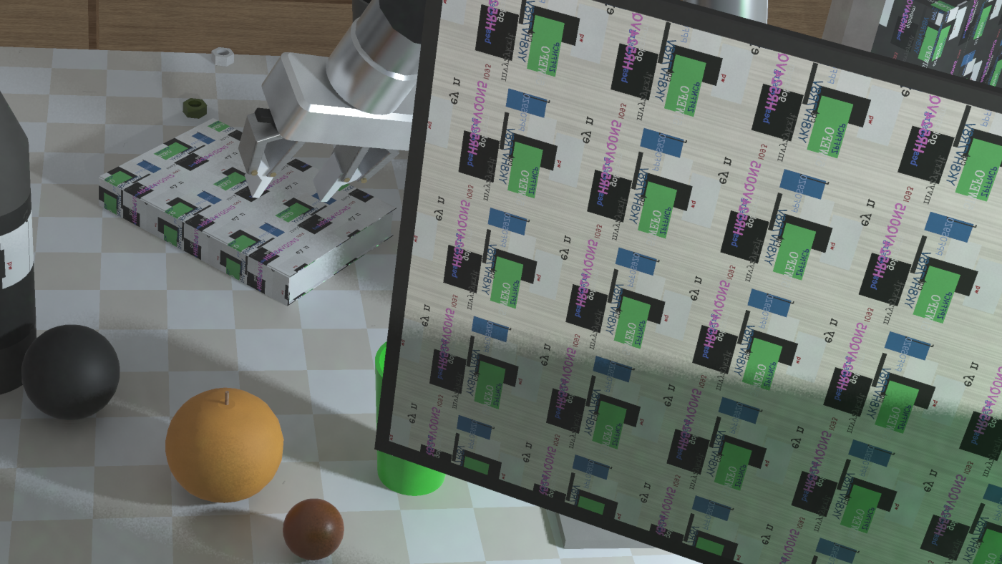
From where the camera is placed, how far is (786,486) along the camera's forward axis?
89.7 cm

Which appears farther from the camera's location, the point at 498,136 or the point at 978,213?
the point at 498,136

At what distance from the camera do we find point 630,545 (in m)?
1.105

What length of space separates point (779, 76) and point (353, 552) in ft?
1.530

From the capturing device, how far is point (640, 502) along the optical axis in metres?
0.940

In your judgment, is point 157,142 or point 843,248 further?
point 157,142

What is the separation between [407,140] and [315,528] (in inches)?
11.00

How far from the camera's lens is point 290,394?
1.192 m

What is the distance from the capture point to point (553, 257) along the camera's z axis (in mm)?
872

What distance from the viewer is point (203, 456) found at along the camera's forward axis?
3.434ft

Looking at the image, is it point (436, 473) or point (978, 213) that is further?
point (436, 473)

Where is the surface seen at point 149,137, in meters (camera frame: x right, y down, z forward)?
(-0.317, -0.131, 1.459)

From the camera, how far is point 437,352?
36.77 inches

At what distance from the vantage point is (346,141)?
43.50 inches

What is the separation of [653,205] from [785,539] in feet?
0.719

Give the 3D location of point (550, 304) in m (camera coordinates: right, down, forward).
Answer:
(0.027, 0.012, 0.889)

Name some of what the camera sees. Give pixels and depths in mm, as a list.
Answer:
- nut [222,56]: 1578 mm
- book [237,227]: 1310 mm

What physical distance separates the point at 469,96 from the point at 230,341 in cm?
46.1
